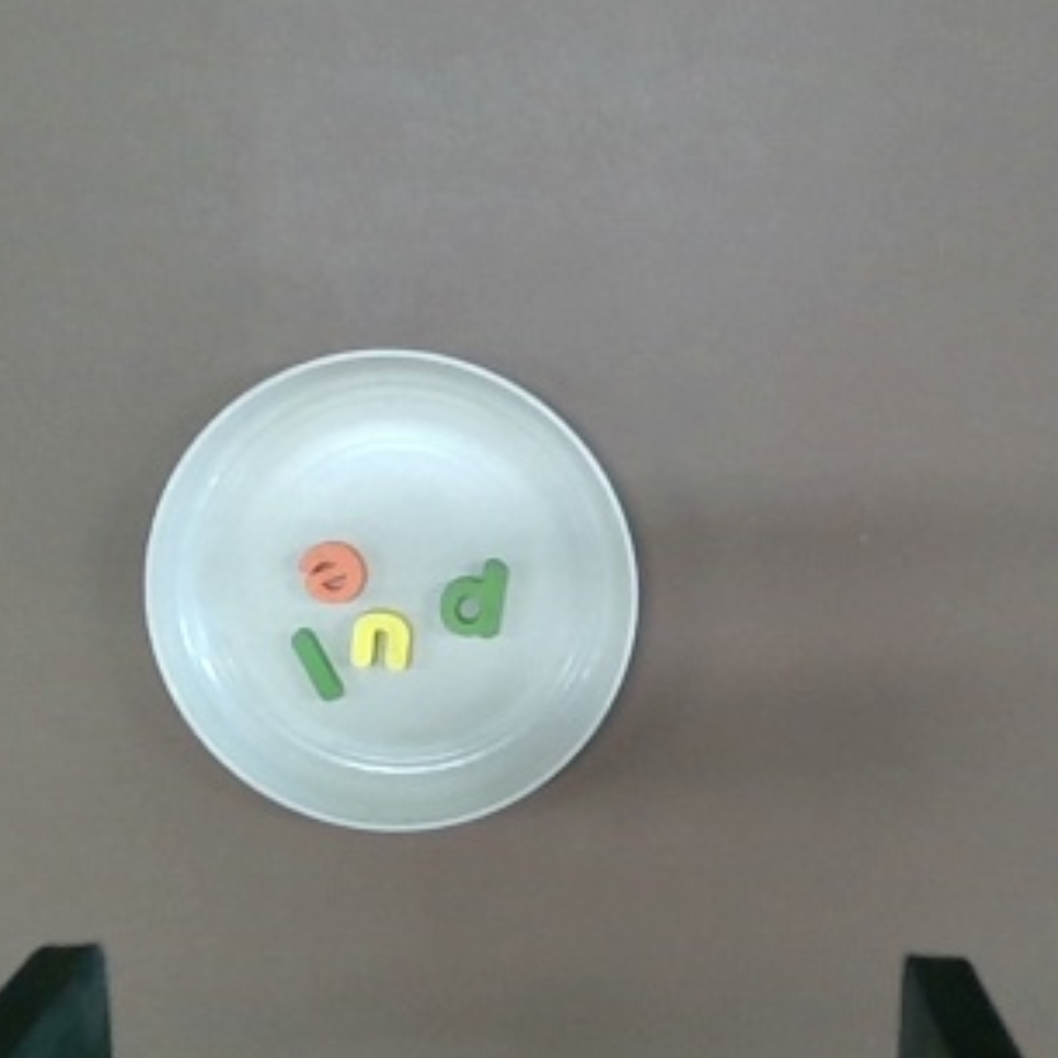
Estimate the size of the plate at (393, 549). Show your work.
Actual size ≈ 19.7 cm
Opposite edges: (147, 591), (636, 591)
Size in pixels = 636 - 147 = 489 px
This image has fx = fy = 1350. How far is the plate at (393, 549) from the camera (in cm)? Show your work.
Distance from the camera = focal length × actual size / size in pixels = 1350 × 19.7 / 489 = 54.4 cm
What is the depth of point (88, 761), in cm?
57.5
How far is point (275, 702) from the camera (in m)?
0.562
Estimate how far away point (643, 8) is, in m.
0.531
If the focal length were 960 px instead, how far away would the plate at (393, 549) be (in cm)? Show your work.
Distance from the camera = focal length × actual size / size in pixels = 960 × 19.7 / 489 = 38.7 cm
